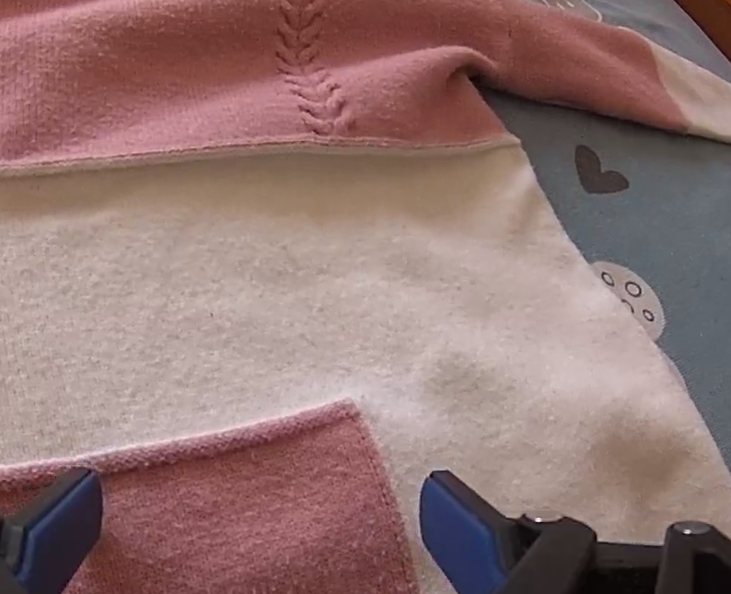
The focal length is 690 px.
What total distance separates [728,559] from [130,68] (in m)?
0.24

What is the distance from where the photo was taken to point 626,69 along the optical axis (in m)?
0.41

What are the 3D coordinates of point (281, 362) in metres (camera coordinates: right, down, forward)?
(-0.024, 0.019, 0.199)

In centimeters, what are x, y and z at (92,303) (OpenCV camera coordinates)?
(-7.6, 0.2, 18.1)

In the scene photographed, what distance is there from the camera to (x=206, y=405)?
7.10 inches

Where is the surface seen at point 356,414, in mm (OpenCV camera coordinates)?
(-2, 34, 200)

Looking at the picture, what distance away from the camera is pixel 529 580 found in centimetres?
8.3

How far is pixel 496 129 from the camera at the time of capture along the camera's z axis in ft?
1.02

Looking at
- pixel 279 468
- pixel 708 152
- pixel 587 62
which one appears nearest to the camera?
pixel 279 468

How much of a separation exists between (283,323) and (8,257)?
0.08 meters

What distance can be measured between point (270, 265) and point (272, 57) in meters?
0.10

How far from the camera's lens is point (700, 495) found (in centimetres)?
22.9

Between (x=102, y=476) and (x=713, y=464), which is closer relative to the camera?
(x=102, y=476)

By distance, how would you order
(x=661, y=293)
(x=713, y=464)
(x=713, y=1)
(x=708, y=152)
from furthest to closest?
(x=713, y=1) → (x=708, y=152) → (x=661, y=293) → (x=713, y=464)

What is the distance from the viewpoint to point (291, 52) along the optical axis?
0.904ft

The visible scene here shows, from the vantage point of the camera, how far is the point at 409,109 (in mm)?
293

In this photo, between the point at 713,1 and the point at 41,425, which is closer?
the point at 41,425

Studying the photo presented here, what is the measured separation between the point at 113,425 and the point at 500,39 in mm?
285

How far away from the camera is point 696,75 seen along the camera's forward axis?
49.4 cm

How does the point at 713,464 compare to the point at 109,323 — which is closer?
the point at 109,323

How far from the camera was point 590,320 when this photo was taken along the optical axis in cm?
27.1

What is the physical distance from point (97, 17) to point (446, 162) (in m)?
0.15

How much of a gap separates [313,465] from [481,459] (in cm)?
5.8
